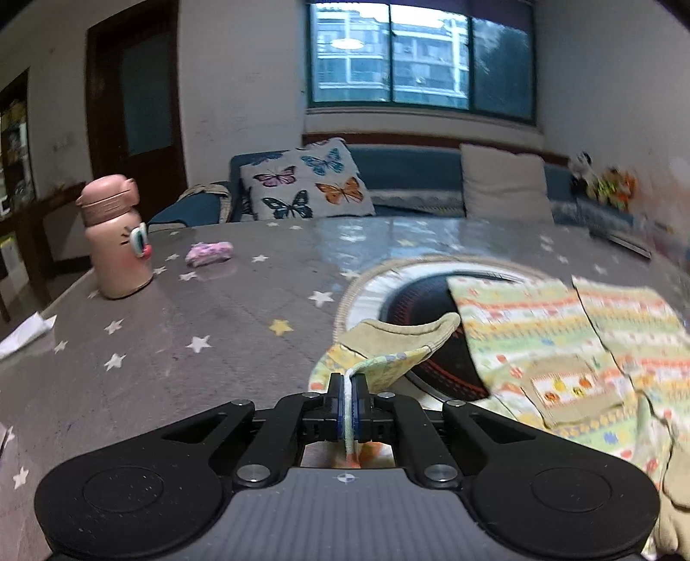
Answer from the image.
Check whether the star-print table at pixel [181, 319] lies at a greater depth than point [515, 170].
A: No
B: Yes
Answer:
A
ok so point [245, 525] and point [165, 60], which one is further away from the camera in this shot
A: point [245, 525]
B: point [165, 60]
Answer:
B
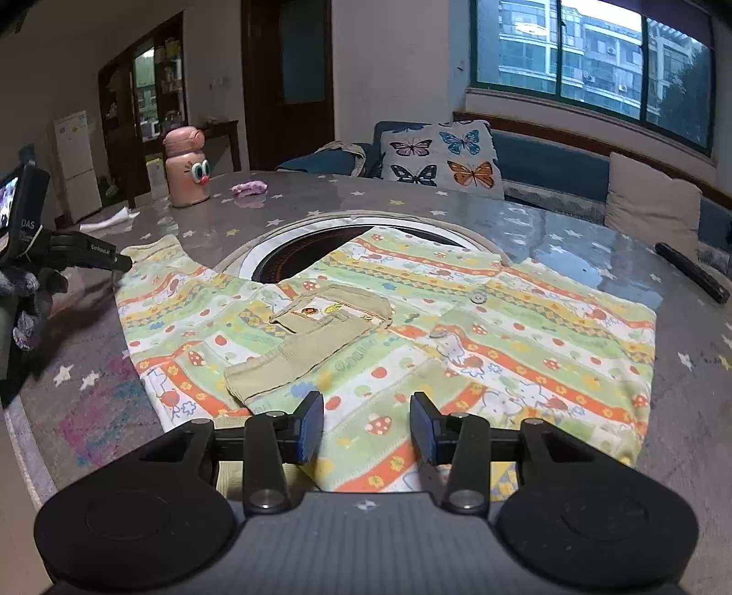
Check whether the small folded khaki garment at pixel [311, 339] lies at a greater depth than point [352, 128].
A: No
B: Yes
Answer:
A
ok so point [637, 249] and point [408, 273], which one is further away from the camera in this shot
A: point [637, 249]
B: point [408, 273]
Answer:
A
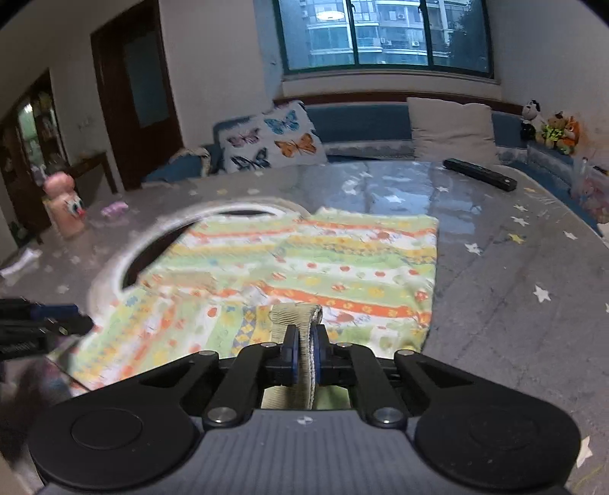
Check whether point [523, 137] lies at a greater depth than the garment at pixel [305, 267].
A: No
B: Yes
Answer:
B
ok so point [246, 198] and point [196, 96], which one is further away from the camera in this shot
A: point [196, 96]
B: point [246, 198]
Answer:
A
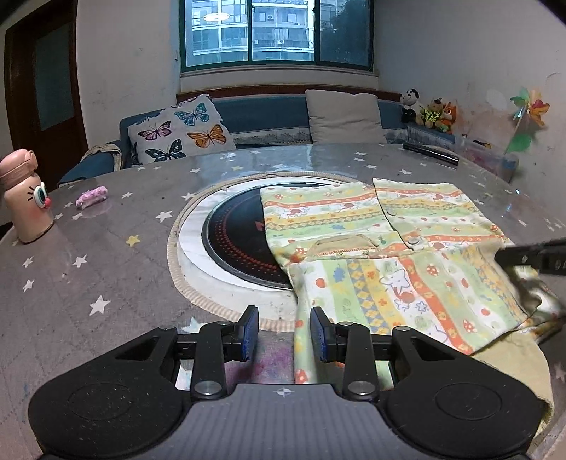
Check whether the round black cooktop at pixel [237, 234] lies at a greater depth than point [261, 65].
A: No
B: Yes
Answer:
A
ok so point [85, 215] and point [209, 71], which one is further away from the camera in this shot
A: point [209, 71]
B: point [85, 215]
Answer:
A
